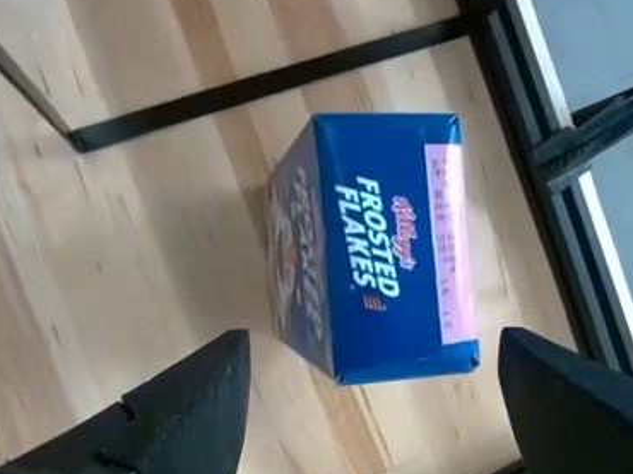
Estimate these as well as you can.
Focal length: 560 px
How far off is the blue box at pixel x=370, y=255 from the hand's fingertips? Tell me briefly.
The blue box sits 0.041 m from the gripper's fingertips.

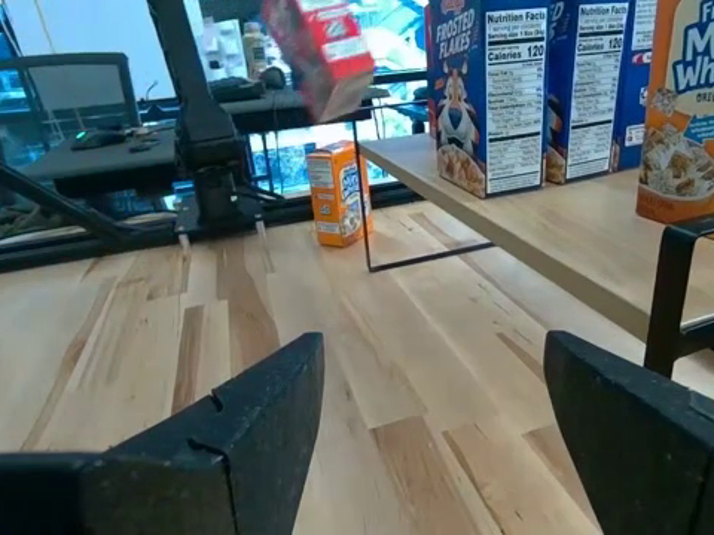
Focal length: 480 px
How far off is the blue box at pixel x=485, y=34 from the hand's fingertips? Use a full sentence.
The blue box at pixel x=485, y=34 sits 0.204 m from the gripper's fingertips.

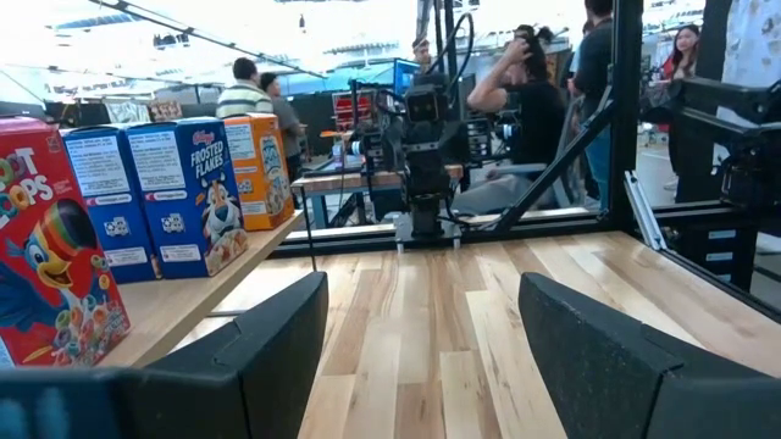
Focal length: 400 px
How far off is the blue box at pixel x=179, y=151 from the hand's fingertips? Use a full sentence.
The blue box at pixel x=179, y=151 sits 0.254 m from the gripper's fingertips.

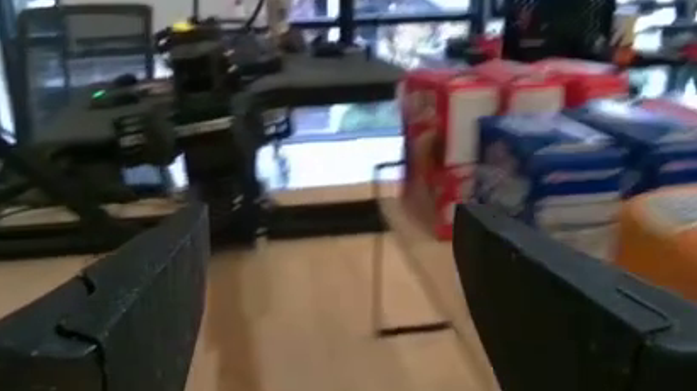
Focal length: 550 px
How far off is the red box at pixel x=590, y=79 from the hand's fingertips? Use a full sentence.
The red box at pixel x=590, y=79 sits 0.374 m from the gripper's fingertips.

